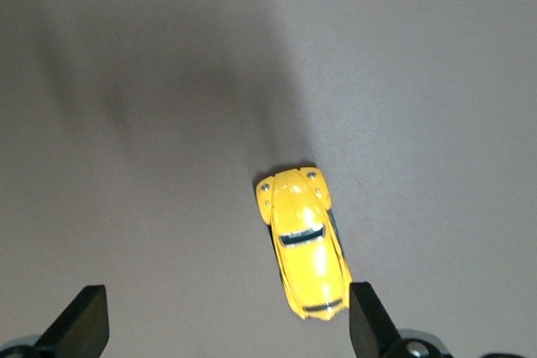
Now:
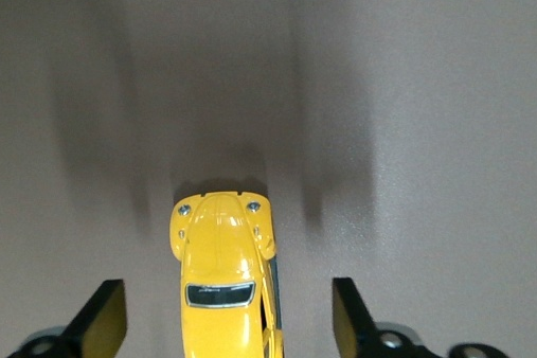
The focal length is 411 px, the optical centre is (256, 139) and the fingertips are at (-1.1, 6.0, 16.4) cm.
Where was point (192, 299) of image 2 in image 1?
[285, 243]
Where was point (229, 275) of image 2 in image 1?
[306, 223]
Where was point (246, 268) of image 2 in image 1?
[316, 217]
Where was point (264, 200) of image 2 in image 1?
[317, 170]
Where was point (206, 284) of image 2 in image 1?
[291, 232]
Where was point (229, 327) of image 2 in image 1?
[314, 256]
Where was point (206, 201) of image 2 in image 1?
[278, 179]
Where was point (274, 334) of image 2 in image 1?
[342, 259]
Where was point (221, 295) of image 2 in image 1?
[303, 237]
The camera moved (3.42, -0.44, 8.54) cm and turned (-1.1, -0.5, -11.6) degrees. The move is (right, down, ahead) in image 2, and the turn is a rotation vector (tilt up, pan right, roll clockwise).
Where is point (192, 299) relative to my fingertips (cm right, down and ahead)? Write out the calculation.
Match in image 1: (285, 243)
Lens distortion: small
Corrected for the turn = (285, 243) rotated by (1.1, 0.5, 11.6) degrees = (268, 239)
Shift in x = 268 - 192 = 76 px
Pixels from centre = 268 - 256 = 12 px
Depth = (focal length * move right - pixels from centre * move ahead) / shift = (411 * 3.42 - 12 * 8.54) / 76 = (1405.62 - 102.48) / 76 = 1303.14 / 76 = 17.1 cm
Right of the camera = (x - centre x) * depth / focal length = (192 - 256) * 17.1 / 411 = -2.7 cm
Down from the camera = (y - centre y) * depth / focal length = (299 - 139) * 17.1 / 411 = 6.7 cm
Offset = (right, down, depth) - fingertips = (-2.7, 6.7, 17.1) - (-1.1, 6.0, 16.4) = (-1.6, 0.7, 0.7) cm
Is that point where the fingertips would close? maybe
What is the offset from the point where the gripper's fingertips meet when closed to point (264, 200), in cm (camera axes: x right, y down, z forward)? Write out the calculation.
Match in image 1: (317, 170)
Lens distortion: small
Corrected for the turn = (317, 170) rotated by (1.1, 0.5, 11.6) degrees = (314, 174)
Shift in x = 314 - 264 = 50 px
Pixels from centre = 314 - 256 = 58 px
Depth = (focal length * move right - pixels from centre * move ahead) / shift = (411 * 3.42 - 58 * 8.54) / 50 = (1405.62 - 495.32) / 50 = 910.3 / 50 = 18.2 cm
Right of the camera = (x - centre x) * depth / focal length = (264 - 256) * 18.2 / 411 = 0.4 cm
Down from the camera = (y - centre y) * depth / focal length = (200 - 139) * 18.2 / 411 = 2.7 cm
Offset = (right, down, depth) - fingertips = (0.4, 2.7, 18.2) - (-1.1, 6.0, 16.4) = (1.5, -3.3, 1.8) cm
Is that point where the fingertips would close? no
